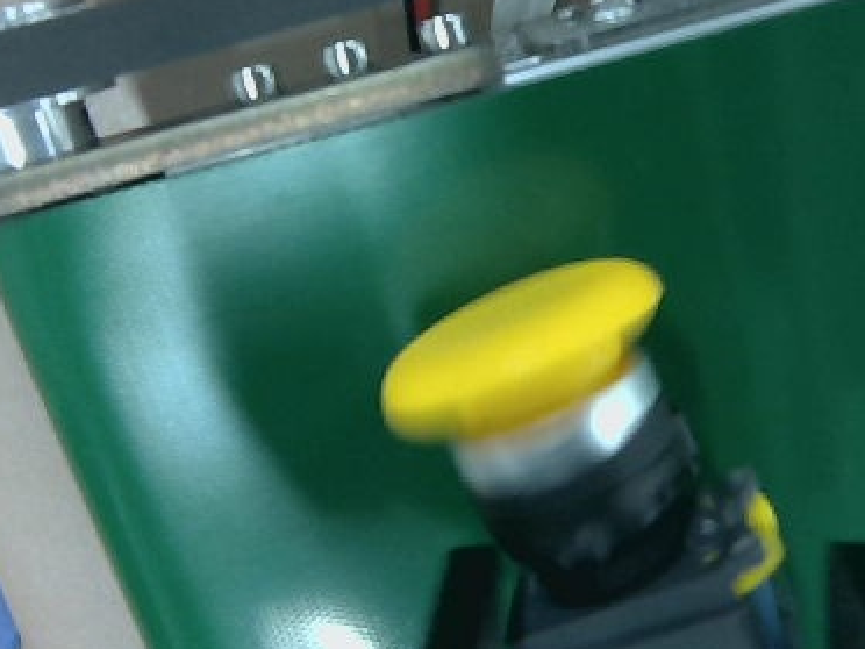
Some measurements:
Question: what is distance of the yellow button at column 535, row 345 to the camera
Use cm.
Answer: ~14.1 cm

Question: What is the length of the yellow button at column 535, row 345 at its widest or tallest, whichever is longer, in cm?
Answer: ~4.2 cm

